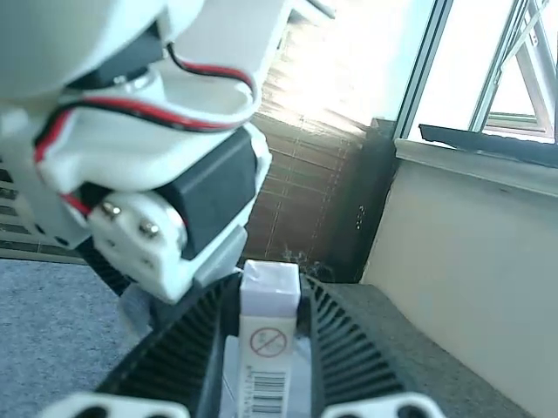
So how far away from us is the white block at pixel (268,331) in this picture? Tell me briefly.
Along the camera's viewing axis, the white block at pixel (268,331) is 11.5 cm out.
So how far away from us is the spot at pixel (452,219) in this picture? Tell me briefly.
Along the camera's viewing axis, the spot at pixel (452,219) is 57.5 cm out.
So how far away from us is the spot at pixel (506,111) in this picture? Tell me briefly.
Along the camera's viewing axis, the spot at pixel (506,111) is 111.1 cm out.
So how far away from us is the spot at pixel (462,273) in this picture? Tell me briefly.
Along the camera's viewing axis, the spot at pixel (462,273) is 54.7 cm out.
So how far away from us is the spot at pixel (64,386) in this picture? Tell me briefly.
Along the camera's viewing axis, the spot at pixel (64,386) is 30.0 cm out.
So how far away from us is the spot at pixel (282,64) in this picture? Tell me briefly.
Along the camera's viewing axis, the spot at pixel (282,64) is 60.2 cm out.
